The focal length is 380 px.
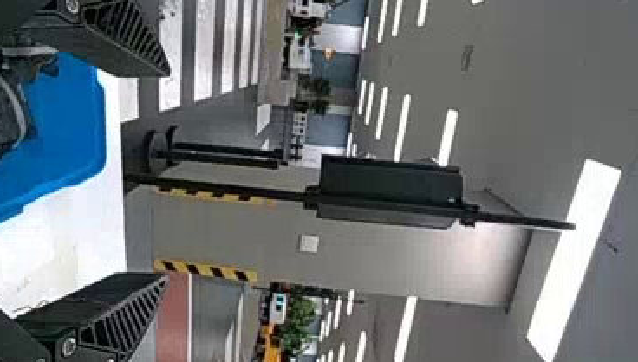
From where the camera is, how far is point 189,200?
8.616 feet

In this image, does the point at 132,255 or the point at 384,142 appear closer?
the point at 132,255

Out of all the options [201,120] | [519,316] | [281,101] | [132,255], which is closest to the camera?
[132,255]

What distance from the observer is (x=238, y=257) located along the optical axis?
108.58 inches

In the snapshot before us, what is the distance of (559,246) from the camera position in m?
2.331

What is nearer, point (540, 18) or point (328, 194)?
point (328, 194)

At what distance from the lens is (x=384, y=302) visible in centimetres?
642.5

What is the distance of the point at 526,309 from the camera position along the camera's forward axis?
104.27 inches

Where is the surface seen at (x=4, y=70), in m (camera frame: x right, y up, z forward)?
(-0.329, 0.116, 0.371)

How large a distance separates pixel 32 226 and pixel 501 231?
2758 millimetres

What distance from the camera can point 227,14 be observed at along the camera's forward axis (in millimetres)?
3985

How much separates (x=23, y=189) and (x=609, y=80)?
104.61 inches

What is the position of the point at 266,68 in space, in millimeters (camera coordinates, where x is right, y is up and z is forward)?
(-988, 2094, 6889)

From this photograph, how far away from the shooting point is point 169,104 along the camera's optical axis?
2765 millimetres

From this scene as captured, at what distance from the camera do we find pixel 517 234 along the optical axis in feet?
8.779

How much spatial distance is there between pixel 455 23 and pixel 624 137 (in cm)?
326.9

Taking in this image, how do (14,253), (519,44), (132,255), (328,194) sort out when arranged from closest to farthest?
(14,253) → (328,194) → (132,255) → (519,44)

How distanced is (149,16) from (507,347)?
333.4 cm

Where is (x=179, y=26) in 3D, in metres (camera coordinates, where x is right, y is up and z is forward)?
(-1.046, 1.158, 2.735)

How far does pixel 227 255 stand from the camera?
275.2 centimetres

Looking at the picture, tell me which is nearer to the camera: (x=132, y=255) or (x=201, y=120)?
(x=132, y=255)

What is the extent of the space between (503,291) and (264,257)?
177.3 centimetres

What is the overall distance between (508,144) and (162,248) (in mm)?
2858
